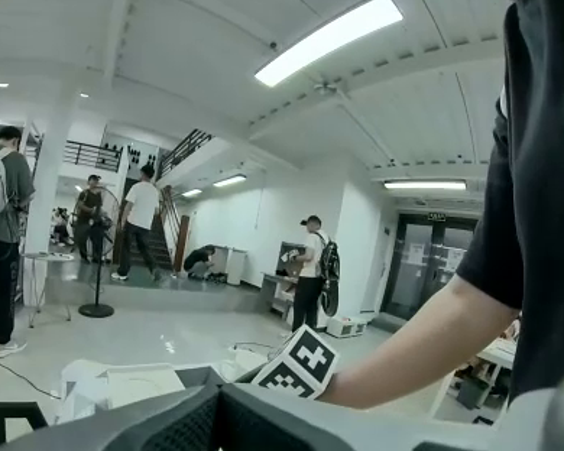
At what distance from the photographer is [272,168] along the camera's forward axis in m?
4.817

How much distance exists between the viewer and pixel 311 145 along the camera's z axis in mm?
3736

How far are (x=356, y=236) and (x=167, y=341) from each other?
3.401 m

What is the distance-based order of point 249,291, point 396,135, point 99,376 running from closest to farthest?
point 99,376 → point 396,135 → point 249,291

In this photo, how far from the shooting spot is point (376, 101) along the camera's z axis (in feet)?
8.279

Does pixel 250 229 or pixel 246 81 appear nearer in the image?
pixel 246 81

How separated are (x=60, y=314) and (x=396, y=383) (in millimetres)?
2765

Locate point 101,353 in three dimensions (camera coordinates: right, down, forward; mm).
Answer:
(-1382, 973, 1126)

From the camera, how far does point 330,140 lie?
3.526 m

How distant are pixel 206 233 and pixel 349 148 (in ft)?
13.546

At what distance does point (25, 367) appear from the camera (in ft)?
1.858

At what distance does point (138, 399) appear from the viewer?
225 millimetres

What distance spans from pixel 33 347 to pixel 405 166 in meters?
5.217

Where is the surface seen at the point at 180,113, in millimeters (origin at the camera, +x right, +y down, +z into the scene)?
(-1253, -1572, 2686)

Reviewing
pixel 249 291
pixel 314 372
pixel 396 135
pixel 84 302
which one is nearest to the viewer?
pixel 314 372

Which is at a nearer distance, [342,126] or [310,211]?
[342,126]

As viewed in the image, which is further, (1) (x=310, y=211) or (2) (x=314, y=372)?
(1) (x=310, y=211)

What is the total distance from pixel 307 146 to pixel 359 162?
943mm

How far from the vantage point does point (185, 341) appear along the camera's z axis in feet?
6.034

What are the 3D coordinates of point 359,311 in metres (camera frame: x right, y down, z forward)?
(1.625, 1.647, 4.283)

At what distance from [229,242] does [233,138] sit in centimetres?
265.1

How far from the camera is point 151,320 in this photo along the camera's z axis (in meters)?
2.078

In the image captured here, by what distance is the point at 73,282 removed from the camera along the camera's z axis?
5.749 ft
